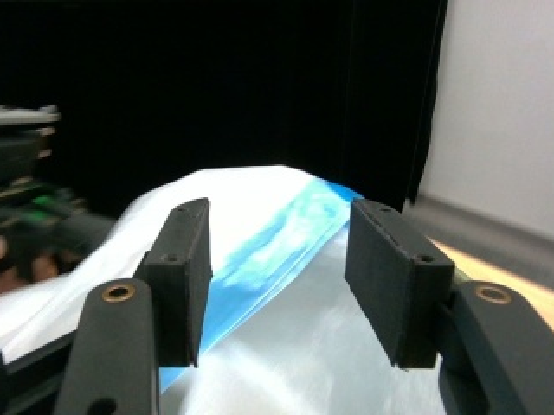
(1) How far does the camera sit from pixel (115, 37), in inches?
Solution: approx. 40.7 in
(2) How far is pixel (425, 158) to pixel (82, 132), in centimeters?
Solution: approx. 161.5 cm
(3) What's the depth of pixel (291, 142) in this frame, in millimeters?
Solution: approx. 1684 mm
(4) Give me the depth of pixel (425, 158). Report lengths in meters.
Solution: approx. 1.986 m
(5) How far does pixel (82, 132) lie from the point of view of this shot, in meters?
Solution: approx. 1.075 m
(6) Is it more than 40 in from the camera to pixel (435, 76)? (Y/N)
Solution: Y
